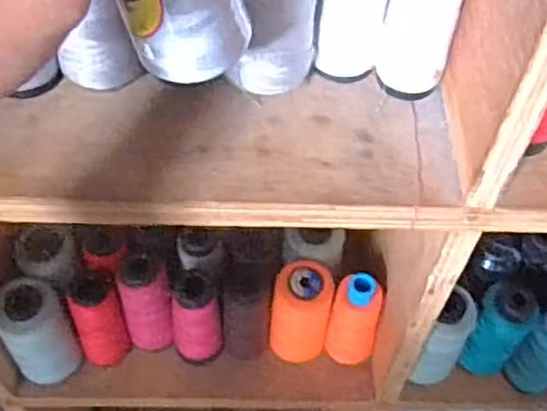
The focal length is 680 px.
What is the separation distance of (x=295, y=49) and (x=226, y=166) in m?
0.07

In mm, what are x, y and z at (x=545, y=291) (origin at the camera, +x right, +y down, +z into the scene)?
(227, 72, 559)

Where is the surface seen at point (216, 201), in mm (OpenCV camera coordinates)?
(-31, -2, 367)

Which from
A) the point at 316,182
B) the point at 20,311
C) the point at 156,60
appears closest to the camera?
the point at 156,60

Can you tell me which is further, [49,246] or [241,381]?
[241,381]

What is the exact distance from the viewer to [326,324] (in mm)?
612

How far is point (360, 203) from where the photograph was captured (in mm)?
365

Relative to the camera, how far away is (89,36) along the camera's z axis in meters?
0.37

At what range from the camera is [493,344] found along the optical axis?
58.4cm

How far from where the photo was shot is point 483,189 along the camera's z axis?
0.35 metres

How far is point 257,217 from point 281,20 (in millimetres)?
104

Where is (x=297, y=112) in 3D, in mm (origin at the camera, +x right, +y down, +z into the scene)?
(14, -54, 395)

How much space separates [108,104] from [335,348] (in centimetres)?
33.5

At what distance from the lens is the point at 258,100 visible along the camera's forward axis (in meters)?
0.40

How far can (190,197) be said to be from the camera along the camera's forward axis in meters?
0.37

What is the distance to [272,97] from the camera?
400mm

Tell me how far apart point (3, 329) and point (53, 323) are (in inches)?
1.60

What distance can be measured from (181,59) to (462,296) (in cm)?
34.9

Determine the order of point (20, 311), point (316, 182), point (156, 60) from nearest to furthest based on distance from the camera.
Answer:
point (156, 60)
point (316, 182)
point (20, 311)

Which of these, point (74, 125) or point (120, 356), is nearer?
point (74, 125)

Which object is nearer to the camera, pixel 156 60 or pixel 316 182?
pixel 156 60

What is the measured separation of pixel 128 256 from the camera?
0.58 metres

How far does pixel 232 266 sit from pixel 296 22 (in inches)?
10.84
